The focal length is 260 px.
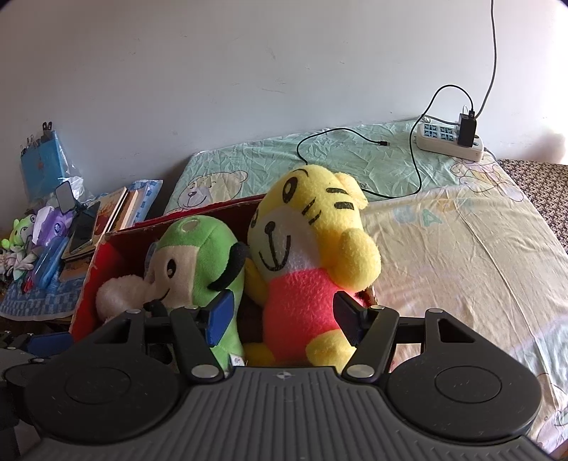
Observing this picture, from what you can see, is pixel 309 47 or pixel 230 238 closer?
pixel 230 238

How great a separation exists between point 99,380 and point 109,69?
0.747 metres

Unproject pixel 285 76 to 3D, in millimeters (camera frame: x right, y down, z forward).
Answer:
(-3, -363, 556)

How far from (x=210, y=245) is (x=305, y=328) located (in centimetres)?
8.7

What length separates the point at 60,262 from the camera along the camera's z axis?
45.2 cm

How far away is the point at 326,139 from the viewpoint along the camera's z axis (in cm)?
61.6

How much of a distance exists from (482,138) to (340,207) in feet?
2.737

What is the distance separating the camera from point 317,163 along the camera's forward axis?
0.545 metres

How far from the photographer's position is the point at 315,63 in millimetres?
535

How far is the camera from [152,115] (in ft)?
1.940

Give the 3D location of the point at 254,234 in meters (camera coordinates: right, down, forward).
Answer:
(-0.027, 0.005, 0.220)

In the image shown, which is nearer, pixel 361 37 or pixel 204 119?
pixel 361 37

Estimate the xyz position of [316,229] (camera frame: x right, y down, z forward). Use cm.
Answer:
(2.0, 0.1, 17.6)

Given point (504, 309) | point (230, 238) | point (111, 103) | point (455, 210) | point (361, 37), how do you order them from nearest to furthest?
point (230, 238) → point (504, 309) → point (455, 210) → point (361, 37) → point (111, 103)

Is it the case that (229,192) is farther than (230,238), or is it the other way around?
(229,192)

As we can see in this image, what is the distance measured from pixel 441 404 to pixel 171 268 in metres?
0.177

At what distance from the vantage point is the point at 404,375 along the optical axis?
2.03 inches

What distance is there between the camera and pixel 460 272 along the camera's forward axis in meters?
0.310

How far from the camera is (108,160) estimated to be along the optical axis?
0.660 meters

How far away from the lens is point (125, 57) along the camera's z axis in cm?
46.2

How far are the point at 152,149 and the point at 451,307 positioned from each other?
777 mm

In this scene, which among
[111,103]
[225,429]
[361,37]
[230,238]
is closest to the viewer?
[225,429]

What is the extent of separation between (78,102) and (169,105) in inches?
11.96
